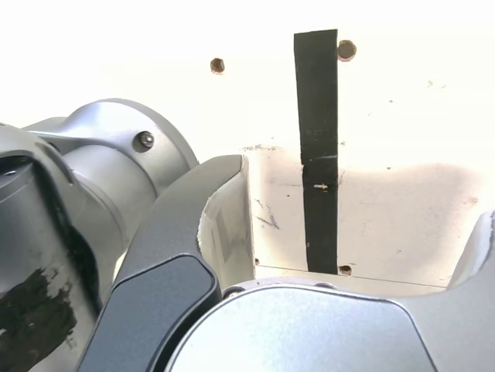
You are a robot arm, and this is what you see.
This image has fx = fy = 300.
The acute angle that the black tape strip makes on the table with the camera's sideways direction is 82 degrees.
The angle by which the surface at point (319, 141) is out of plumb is 90 degrees.
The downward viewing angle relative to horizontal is 56 degrees.
